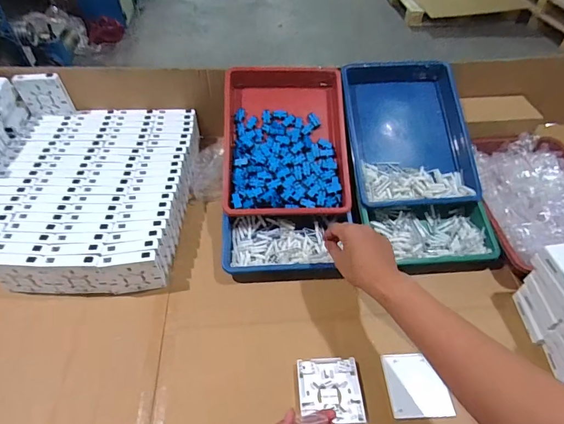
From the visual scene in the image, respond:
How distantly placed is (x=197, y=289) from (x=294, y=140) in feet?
1.115

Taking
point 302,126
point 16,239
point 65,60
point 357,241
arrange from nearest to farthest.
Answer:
point 357,241 → point 16,239 → point 302,126 → point 65,60

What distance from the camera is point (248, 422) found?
1.734 feet

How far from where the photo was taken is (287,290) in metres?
0.622

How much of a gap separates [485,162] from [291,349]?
589 mm

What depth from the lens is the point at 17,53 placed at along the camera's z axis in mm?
2198

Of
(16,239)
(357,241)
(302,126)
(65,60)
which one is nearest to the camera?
(357,241)

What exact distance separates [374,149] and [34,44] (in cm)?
222.5

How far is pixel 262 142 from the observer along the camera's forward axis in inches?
28.49

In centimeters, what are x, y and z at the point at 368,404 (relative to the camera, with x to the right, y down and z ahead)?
(12.2, 27.0, 50.4)

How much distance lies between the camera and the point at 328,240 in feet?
1.896

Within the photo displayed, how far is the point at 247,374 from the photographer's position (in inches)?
22.23

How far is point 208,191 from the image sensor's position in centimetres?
75.5

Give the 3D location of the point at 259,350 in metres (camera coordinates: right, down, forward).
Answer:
(-0.037, 0.225, 0.583)

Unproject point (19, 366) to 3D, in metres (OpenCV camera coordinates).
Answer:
(-0.395, 0.232, 0.541)

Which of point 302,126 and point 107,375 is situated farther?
point 302,126

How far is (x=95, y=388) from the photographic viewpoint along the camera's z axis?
523mm

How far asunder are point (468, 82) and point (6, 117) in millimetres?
1059

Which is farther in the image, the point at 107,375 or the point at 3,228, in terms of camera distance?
the point at 3,228

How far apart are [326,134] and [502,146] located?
1.388 ft

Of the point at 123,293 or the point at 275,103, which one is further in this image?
the point at 275,103

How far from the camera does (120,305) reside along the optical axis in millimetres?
606

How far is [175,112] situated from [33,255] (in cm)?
41.4
